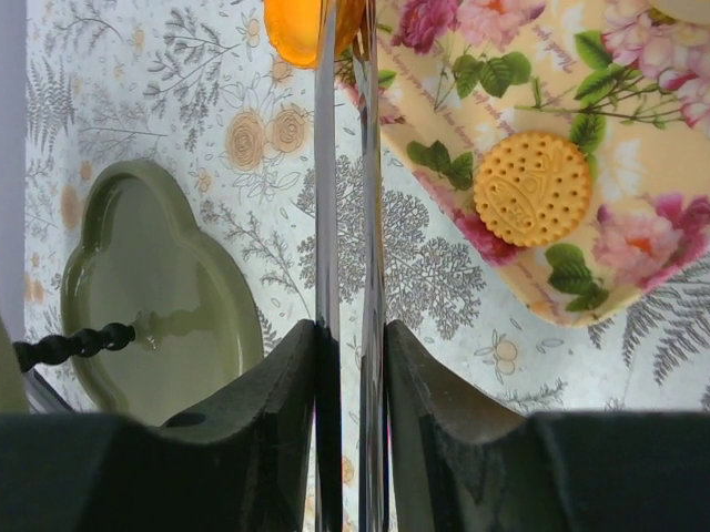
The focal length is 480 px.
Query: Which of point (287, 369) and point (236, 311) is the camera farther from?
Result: I'd go with point (236, 311).
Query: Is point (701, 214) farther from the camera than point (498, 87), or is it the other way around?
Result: Point (498, 87) is the more distant one.
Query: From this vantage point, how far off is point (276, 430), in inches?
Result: About 2.9 inches from the camera.
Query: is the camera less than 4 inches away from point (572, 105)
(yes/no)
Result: no
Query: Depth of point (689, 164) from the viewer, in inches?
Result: 6.9 inches, roughly.
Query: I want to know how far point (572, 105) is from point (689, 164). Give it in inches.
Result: 1.9 inches
